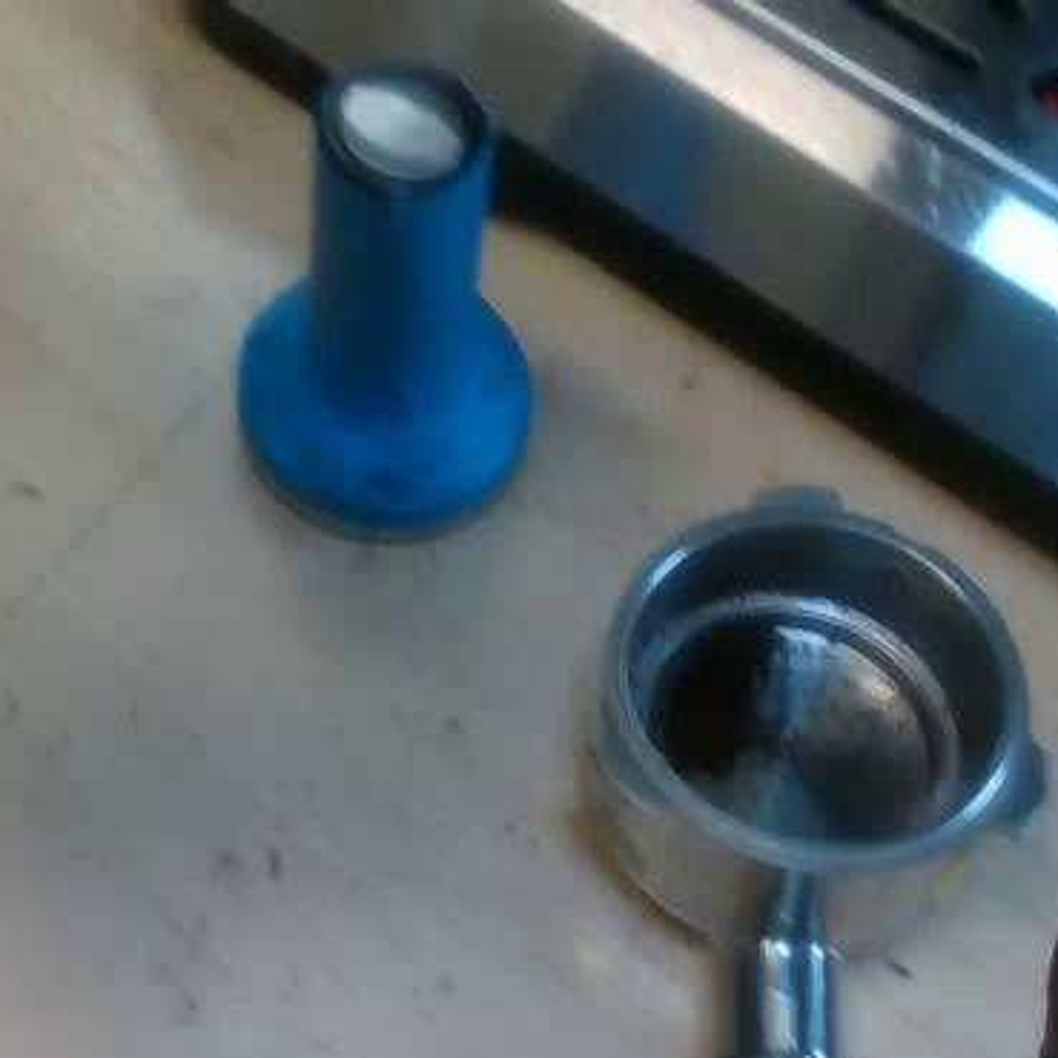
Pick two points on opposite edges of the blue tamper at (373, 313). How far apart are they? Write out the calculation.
Real size: about 7.4 cm
Opposite edges: (340, 77), (404, 535)
Apparent size = sqrt((404 - 340)^2 + (535 - 77)^2) = 462 px
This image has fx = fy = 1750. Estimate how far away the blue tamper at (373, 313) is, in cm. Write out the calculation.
Depth = focal length * real size / apparent size = 1750 * 7.4 / 462 = 28.0 cm
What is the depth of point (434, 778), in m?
0.278
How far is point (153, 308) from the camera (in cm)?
31.2
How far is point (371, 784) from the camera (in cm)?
27.6
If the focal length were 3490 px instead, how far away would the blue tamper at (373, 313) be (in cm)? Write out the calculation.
Depth = focal length * real size / apparent size = 3490 * 7.4 / 462 = 55.9 cm
